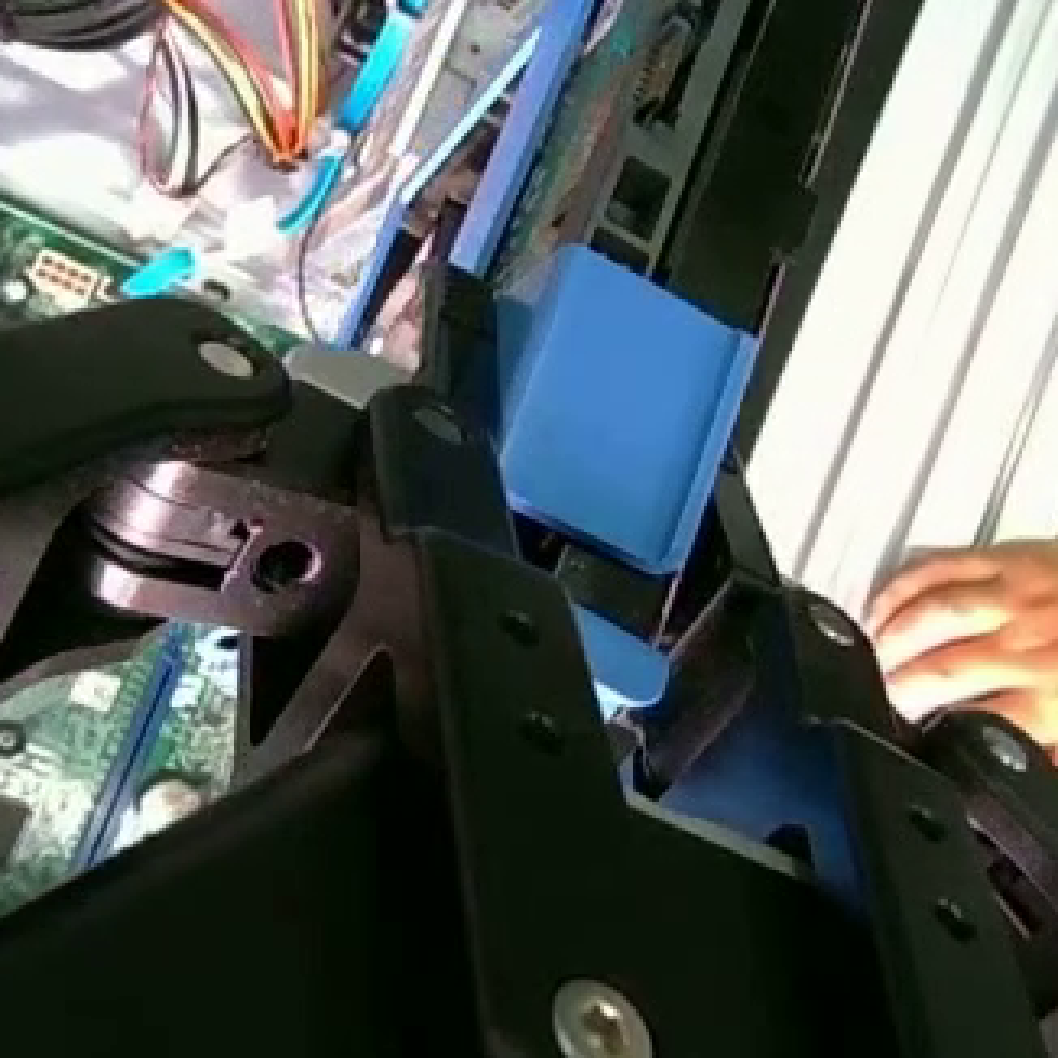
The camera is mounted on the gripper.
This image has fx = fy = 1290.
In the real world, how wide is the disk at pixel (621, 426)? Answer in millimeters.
around 27 mm
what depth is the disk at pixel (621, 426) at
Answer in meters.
around 0.142 m
